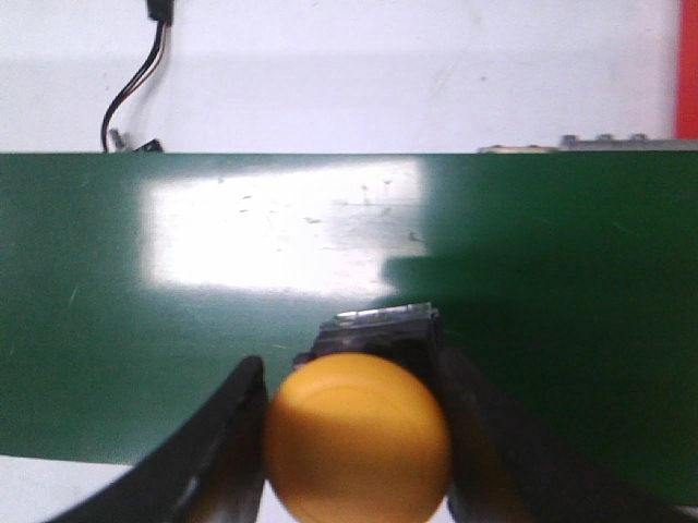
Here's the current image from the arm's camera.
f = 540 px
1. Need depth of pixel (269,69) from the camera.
About 323mm.
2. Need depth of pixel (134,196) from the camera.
About 257mm.
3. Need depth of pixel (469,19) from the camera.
About 308mm.
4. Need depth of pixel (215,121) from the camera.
About 327mm.
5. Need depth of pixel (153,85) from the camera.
About 333mm.
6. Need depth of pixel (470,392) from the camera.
About 92mm.
